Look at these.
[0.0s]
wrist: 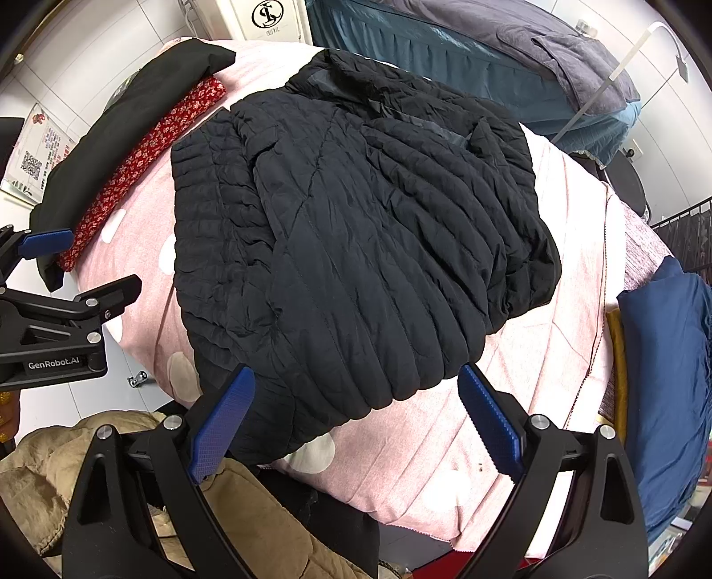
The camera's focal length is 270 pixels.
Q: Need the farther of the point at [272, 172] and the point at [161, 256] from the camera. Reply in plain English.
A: The point at [161, 256] is deeper.
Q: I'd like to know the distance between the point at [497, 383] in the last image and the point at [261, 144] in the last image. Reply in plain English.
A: Close to 15.4 in.
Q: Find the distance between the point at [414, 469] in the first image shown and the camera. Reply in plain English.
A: 11.4 in from the camera.
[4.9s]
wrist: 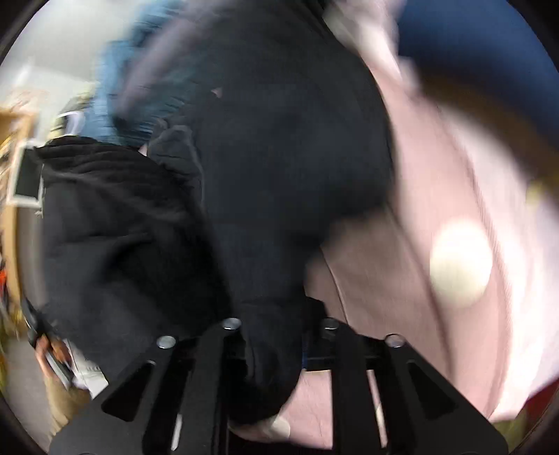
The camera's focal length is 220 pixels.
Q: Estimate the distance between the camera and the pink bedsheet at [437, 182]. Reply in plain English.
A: It's roughly 6.8 in from the lens.
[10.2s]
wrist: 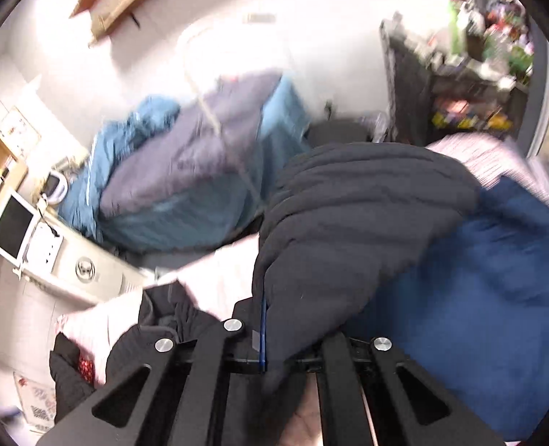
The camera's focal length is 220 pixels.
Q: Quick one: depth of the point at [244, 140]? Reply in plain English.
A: Its depth is about 25.6 in.
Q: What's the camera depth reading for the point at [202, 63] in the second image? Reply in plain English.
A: Approximately 23.6 in.
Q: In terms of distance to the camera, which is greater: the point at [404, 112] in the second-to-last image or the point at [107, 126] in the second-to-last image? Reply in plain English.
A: I'd go with the point at [107, 126] in the second-to-last image.
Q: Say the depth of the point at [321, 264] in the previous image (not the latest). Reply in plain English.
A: Somewhere near 9.2 in.
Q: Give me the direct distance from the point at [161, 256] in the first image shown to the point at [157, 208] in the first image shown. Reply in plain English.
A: That's roughly 3.5 in.
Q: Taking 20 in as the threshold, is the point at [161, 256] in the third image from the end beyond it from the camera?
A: No.
